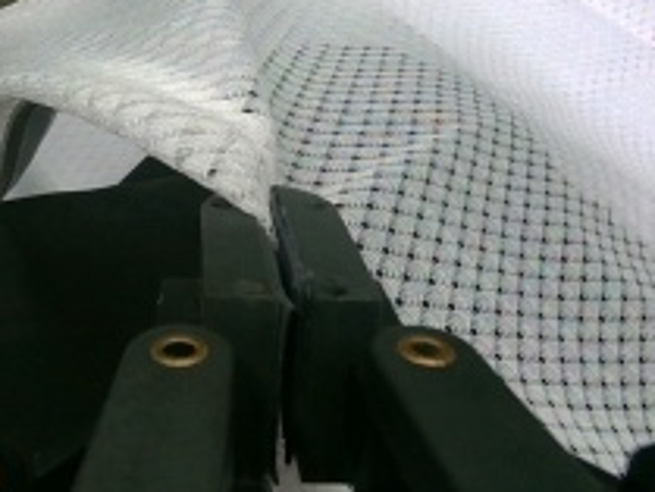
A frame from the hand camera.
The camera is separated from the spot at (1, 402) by 136 mm.
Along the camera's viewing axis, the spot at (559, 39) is 349 mm out.
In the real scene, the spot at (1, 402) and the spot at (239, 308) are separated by 85 mm, point to point.
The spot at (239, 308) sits 79 mm from the camera.
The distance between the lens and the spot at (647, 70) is 347 mm.
